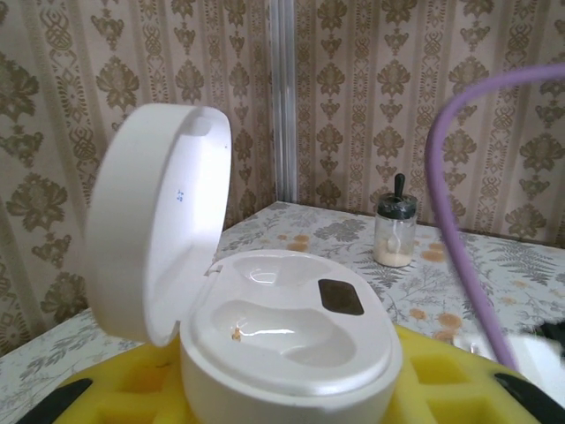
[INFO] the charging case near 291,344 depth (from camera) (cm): 5.9
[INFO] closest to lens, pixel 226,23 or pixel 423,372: pixel 423,372
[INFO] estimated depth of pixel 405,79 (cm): 70.2
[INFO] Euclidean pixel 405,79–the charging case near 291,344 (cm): 74.9
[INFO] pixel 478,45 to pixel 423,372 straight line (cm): 72.9
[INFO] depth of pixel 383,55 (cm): 70.9
